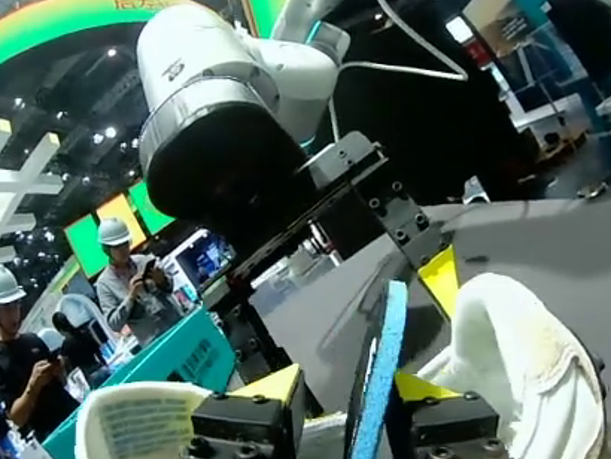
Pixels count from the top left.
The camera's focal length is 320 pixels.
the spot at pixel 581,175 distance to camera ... 1805 mm.
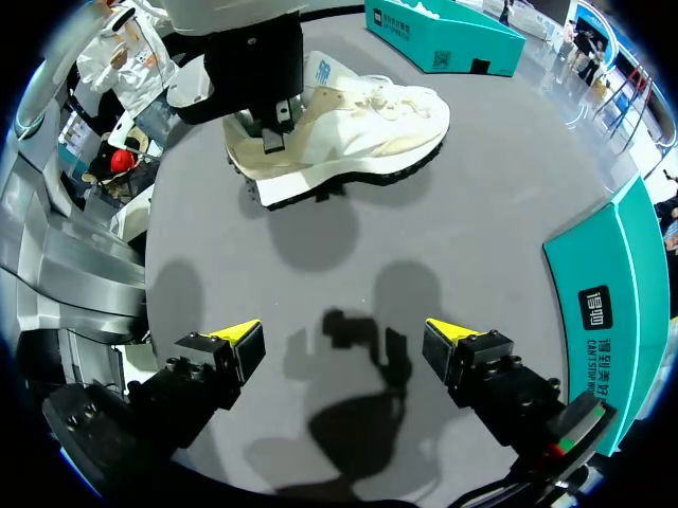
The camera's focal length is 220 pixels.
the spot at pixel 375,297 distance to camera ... 234 mm.
